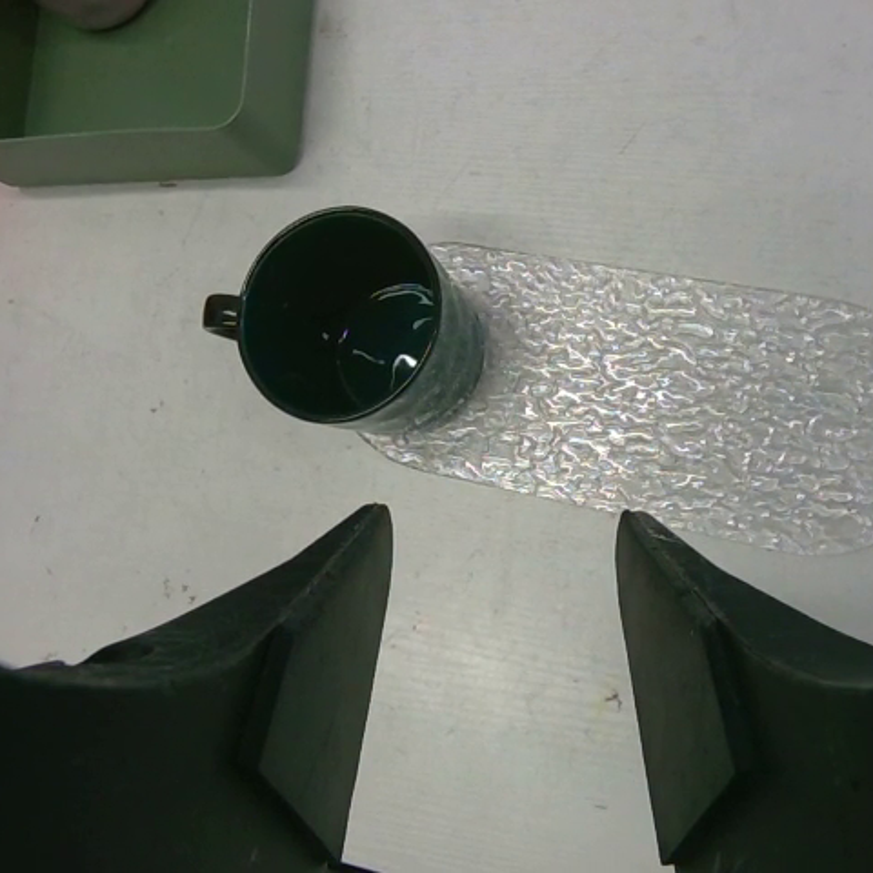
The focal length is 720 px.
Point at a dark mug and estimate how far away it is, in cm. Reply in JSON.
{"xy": [359, 337], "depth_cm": 36.6}
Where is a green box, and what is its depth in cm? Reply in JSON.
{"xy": [188, 91], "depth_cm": 41.3}
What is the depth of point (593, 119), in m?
0.36
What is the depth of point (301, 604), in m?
0.09
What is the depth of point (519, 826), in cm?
33.8
